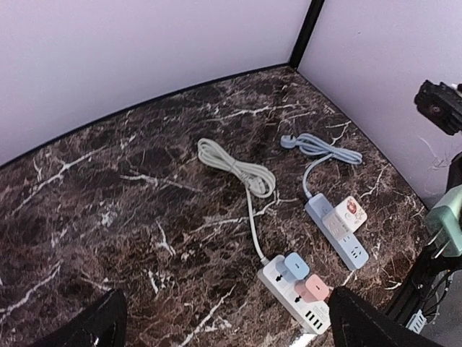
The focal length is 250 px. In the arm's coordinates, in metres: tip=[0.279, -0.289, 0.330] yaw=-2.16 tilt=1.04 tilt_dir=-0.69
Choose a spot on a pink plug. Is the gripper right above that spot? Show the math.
Pink plug: at (312, 289)
Where the gripper would land: (195, 320)
Error right in the picture ≈ 0.169 m
Error up in the picture ≈ 0.039 m
Picture right, in the arm's axes = (cos(yaw), sin(yaw)) = (cos(-2.16), sin(-2.16)) = (-0.556, -0.831)
Picture up, in the arm's axes = (-sin(yaw), cos(yaw)) = (0.831, -0.556)
Move = error right × picture right + error up × picture up = 0.169 × (-0.556, -0.831) + 0.039 × (0.831, -0.556) = (-0.062, -0.162) m
Goal = tip + move = (0.279, -0.289) + (-0.062, -0.162) = (0.217, -0.451) m
Distance to move = √((-0.062)² + (-0.162)²) = 0.173 m
Lined up (within 0.02 m)? 0.173 ≥ 0.02, so no
